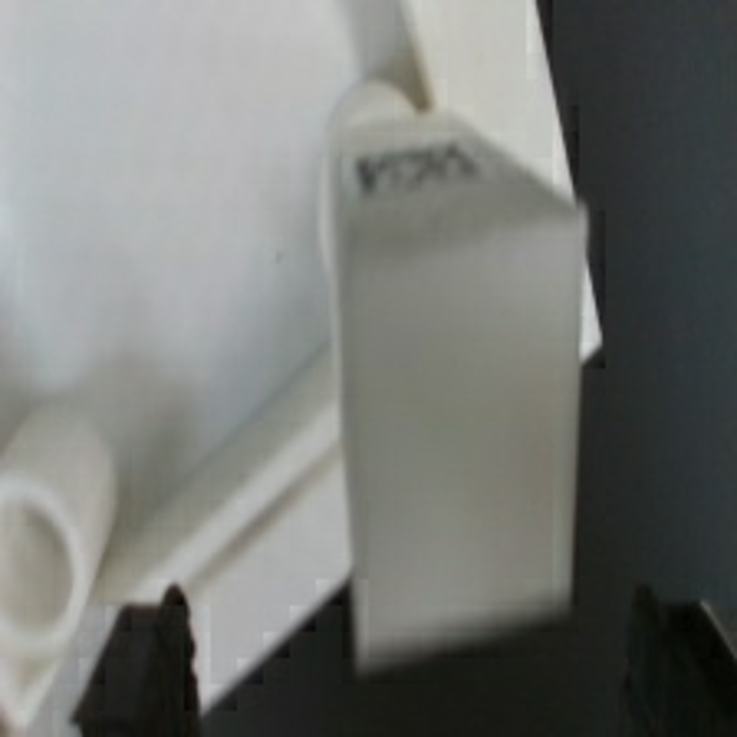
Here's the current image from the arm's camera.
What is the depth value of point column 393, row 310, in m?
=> 0.064
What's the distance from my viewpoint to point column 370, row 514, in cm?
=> 7.0
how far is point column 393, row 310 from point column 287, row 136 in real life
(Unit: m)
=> 0.100
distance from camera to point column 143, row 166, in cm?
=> 15.2
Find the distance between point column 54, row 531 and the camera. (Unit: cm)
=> 17.0
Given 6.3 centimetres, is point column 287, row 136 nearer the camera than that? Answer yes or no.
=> No.
